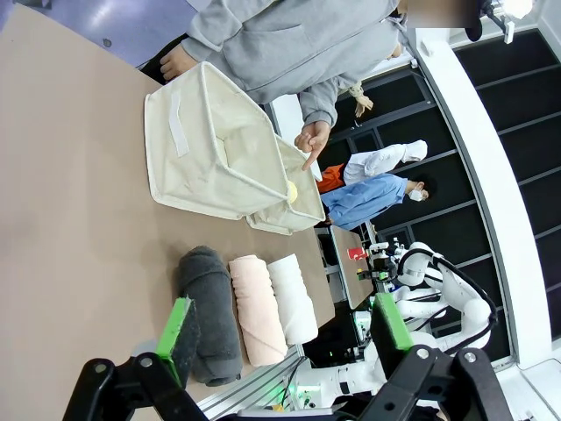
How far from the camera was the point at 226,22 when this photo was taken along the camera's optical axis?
0.600m

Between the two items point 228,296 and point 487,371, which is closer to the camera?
point 487,371

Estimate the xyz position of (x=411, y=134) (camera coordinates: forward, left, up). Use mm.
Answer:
(3797, -1703, 1046)

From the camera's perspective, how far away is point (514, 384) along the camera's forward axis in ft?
8.426

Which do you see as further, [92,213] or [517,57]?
[517,57]

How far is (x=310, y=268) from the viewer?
108.1 centimetres

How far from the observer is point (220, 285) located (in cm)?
45.5

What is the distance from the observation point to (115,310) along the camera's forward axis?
0.347m

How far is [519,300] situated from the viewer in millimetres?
2971

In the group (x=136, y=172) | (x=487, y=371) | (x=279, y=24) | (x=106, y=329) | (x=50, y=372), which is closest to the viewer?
(x=487, y=371)

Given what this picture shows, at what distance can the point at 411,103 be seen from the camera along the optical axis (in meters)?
3.768

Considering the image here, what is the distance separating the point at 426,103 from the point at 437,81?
13.94 inches

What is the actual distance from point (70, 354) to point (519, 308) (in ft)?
13.878

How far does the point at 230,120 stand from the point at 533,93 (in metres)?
4.390

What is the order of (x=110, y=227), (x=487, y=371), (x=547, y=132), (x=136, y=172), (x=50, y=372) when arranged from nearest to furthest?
(x=487, y=371) < (x=50, y=372) < (x=110, y=227) < (x=136, y=172) < (x=547, y=132)

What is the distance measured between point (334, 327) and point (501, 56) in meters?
4.127

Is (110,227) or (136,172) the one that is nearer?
(110,227)

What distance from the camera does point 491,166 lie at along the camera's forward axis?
325.5cm

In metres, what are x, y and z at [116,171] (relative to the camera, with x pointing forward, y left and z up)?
(0.419, 0.239, 0.064)

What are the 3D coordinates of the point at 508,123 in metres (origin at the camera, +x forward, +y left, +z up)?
(3.177, -2.900, 1.168)

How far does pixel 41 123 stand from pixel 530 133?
4528mm

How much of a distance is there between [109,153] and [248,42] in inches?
17.67

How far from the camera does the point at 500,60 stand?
3.205 m
